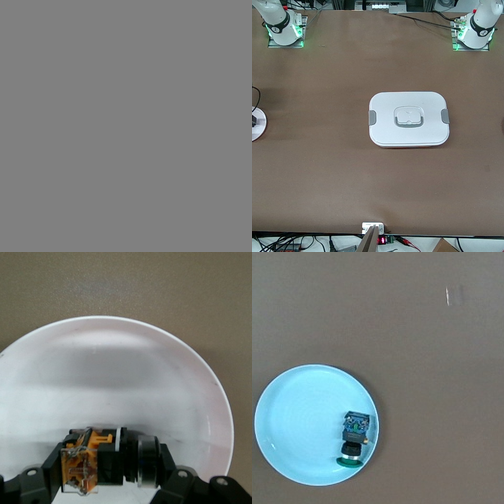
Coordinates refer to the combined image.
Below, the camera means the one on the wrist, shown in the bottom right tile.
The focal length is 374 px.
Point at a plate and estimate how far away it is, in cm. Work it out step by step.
Position in the image: (295, 433)
Edge pixels: (254, 425), (379, 425)
Size in the image = 379 - 254 = 125 px
Physical size ≈ 18.5 cm
Distance from the camera = focal length × physical size / size in the image = 374 × 18.5 / 125 = 55.4 cm
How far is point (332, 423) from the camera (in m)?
0.566
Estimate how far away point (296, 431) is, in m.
0.567
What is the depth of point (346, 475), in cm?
55.9
